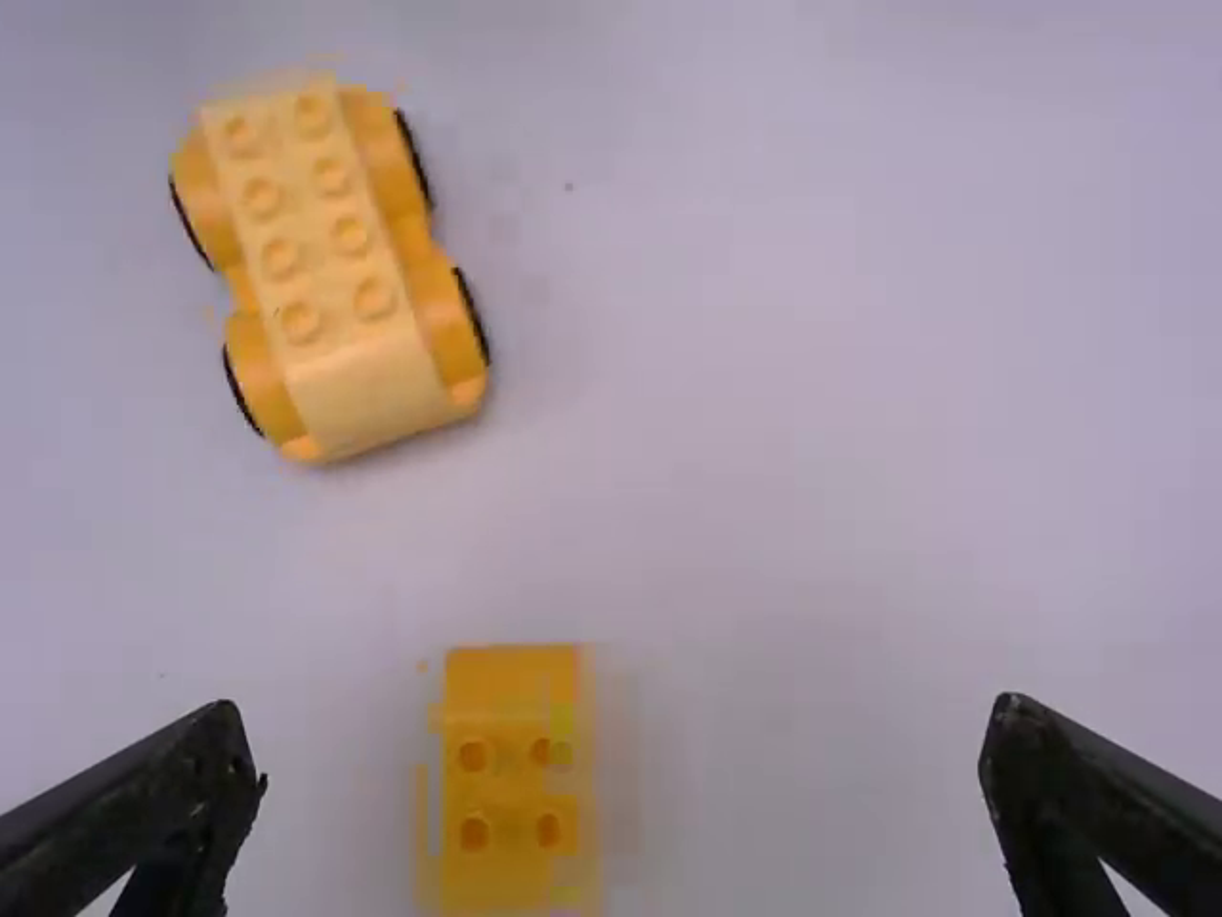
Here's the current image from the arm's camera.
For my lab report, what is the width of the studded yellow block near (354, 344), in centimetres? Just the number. 5
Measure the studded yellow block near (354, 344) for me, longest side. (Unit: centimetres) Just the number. 9
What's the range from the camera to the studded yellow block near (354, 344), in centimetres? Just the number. 16
